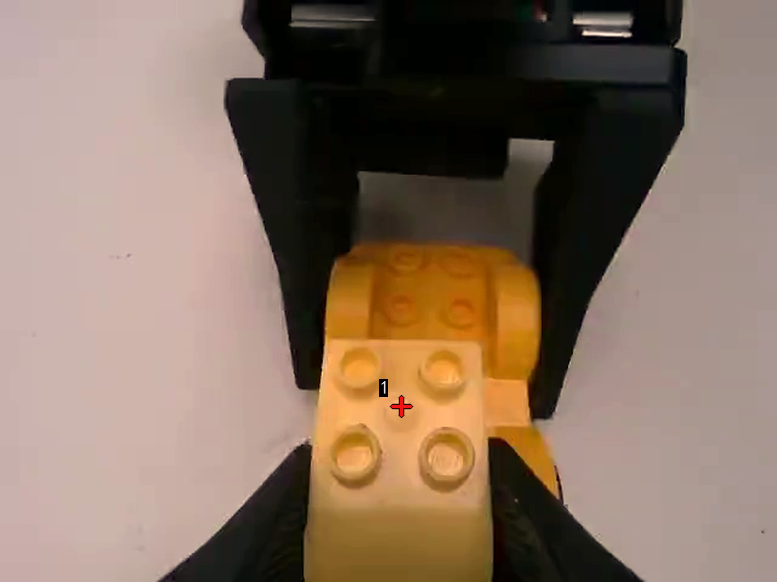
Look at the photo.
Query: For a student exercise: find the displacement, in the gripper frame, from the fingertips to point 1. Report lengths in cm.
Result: Left by 0.0 centimetres, then up by 1.5 centimetres, then forward by 0.1 centimetres.
